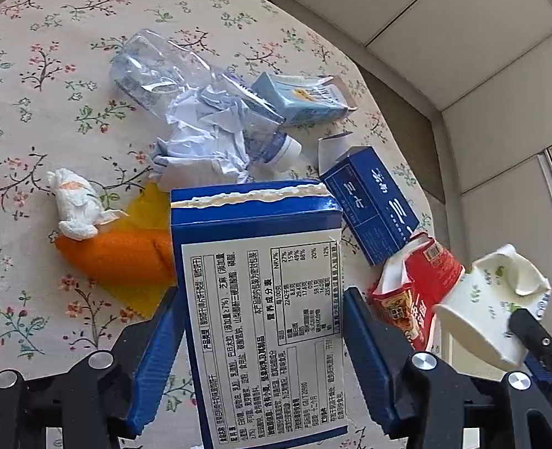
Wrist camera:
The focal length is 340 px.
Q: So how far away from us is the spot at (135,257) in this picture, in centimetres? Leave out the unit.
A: 19.2
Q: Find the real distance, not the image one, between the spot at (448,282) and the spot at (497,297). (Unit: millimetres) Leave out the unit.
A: 137
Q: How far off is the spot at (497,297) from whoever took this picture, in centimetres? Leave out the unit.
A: 20.0
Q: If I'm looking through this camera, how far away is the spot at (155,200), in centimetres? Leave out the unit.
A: 23.6
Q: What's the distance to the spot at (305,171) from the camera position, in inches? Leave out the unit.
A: 13.4
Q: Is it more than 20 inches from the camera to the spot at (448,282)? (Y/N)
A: N.
